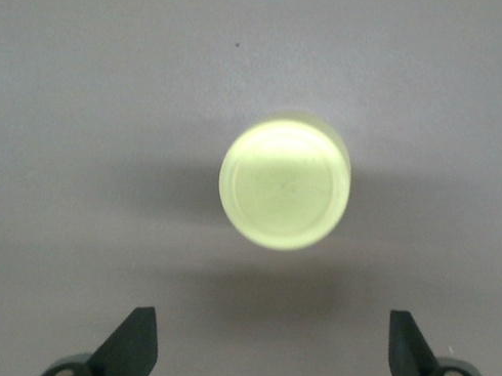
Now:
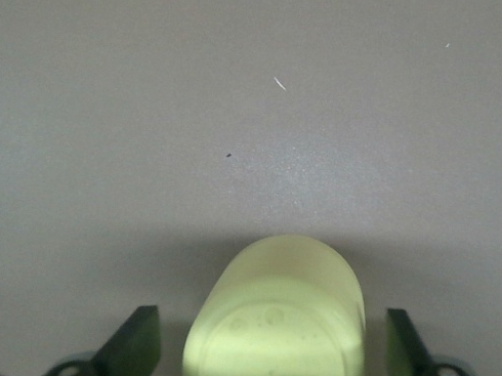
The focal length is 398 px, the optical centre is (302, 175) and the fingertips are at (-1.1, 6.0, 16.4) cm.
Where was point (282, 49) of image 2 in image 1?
out of view
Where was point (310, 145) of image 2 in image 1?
[307, 36]
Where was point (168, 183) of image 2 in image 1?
[187, 70]
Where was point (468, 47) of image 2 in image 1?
out of view
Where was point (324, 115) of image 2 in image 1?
[318, 8]
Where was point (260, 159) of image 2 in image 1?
[264, 47]
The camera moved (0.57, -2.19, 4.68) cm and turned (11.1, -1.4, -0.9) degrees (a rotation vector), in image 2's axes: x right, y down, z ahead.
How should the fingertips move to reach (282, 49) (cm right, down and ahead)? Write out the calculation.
Same point in image 1: out of view, so can't triangulate
Depth ≈ 21.5 cm
Right of the camera = (x - centre x) · depth / focal length = (282 - 302) · 21.5 / 398 = -1.1 cm
Down from the camera = (y - centre y) · depth / focal length = (49 - 175) · 21.5 / 398 = -6.8 cm
Offset = (right, down, depth) - fingertips = (-1.1, -6.8, 21.5) - (-1.1, 6.0, 16.4) = (0.0, -12.8, 5.1) cm
Would closing now pinch that exact spot? no
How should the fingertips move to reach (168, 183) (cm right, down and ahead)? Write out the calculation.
Same point in image 1: (187, 70)
Lens distortion: small
Corrected for the turn = (187, 70) rotated by (-11.1, 1.4, 0.9) degrees = (202, 148)
Shift in y = 148 - 183 = -35 px
Pixels from centre = 148 - 175 = -27 px
Depth = (focal length · move down - pixels from centre · move ahead) / shift = (398 · (-2.19) - (-27) · 4.68) / (-35) = (-871.62 - (-126.36)) / (-35) = -745.26 / (-35) = 21.3 cm
Right of the camera = (x - centre x) · depth / focal length = (168 - 302) · 21.3 / 398 = -7.2 cm
Down from the camera = (y - centre y) · depth / focal length = (183 - 175) · 21.3 / 398 = 0.4 cm
Offset = (right, down, depth) - fingertips = (-7.2, 0.4, 21.3) - (-1.1, 6.0, 16.4) = (-6.1, -5.6, 4.9) cm
Would closing now pinch that exact spot? no
